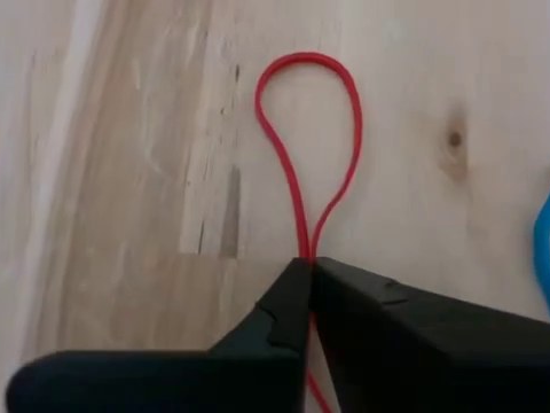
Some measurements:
Please verify whether the lens is less than 7 centimetres from point (292,116). Write 1 for yes and 0 for no.

0

Check whether the distance from the camera to point (24,271) is below 6 centimetres. Write 1 for yes and 0 for no.

0

Any idea how far point (217,296) is from point (290,240) in cm? A rough figure will do. Say it as you would aloud.

Three centimetres.

What's the as-the-crow-flies distance from point (335,87) to point (332,200) in cm? A rough figure will do. Say it as you would aloud.

Four centimetres.

